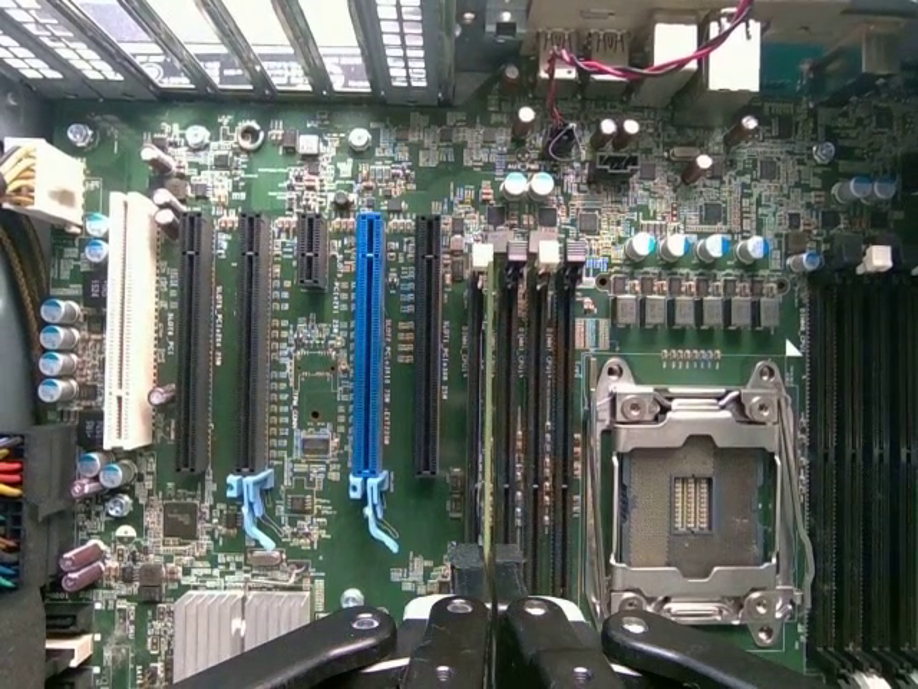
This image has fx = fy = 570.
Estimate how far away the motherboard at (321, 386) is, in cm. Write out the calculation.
True span ≈ 27.2 cm
Endpoints: (43, 393), (809, 374)
Span in the image = √((809 − 43)² + (393 − 374)²) = 766 px
Depth = focal length × true span / span in the image = 570 × 27.2 / 766 = 20.2 cm
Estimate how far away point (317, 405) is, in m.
0.202
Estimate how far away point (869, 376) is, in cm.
20.5
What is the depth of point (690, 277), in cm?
20.6
